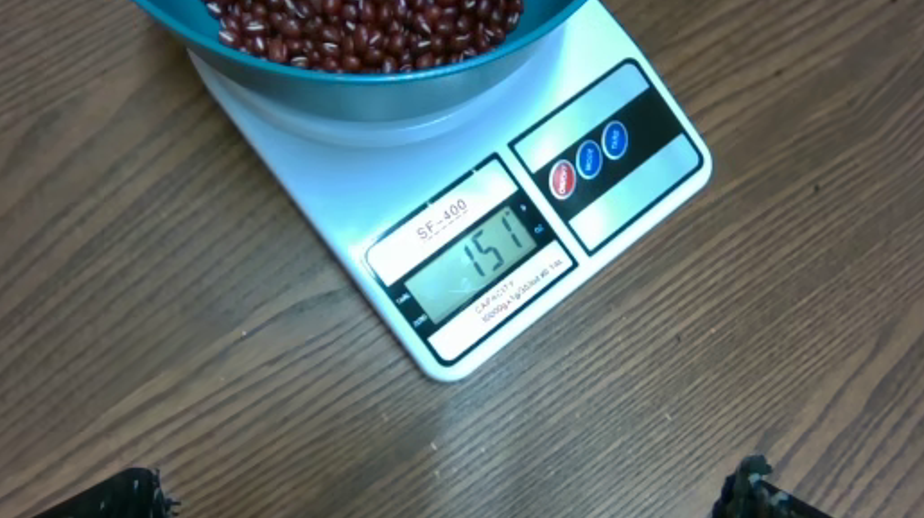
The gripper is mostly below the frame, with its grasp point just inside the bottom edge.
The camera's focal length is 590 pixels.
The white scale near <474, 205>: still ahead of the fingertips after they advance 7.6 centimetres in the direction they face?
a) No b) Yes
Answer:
b
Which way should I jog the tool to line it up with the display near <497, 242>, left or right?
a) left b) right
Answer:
b
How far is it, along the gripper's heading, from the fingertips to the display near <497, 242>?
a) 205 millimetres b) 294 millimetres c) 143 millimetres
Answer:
c
